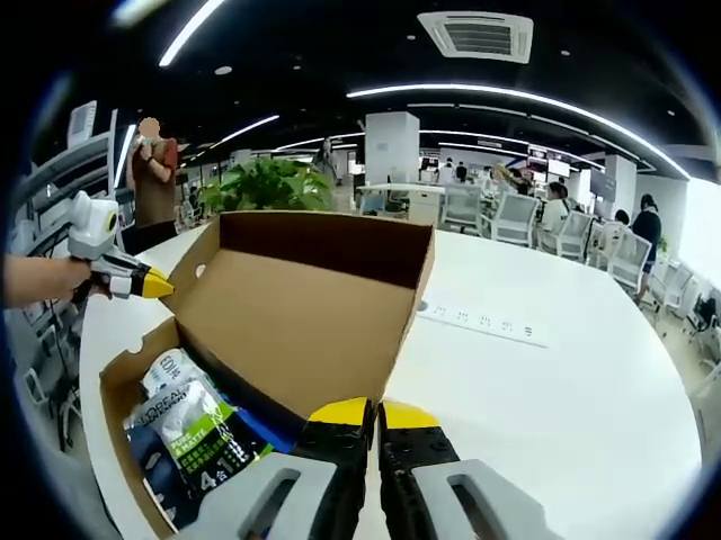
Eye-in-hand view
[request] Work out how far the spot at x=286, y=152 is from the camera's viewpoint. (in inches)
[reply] Roughly 206 inches from the viewpoint.
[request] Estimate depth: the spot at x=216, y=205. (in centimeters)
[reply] Depth: 50 centimeters.
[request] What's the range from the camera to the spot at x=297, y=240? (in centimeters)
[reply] I'd say 23 centimeters.
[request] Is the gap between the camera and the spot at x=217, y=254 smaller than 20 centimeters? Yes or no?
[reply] No
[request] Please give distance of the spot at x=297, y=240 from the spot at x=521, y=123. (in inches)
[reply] About 250 inches.
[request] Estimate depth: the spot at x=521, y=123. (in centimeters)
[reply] Depth: 375 centimeters.
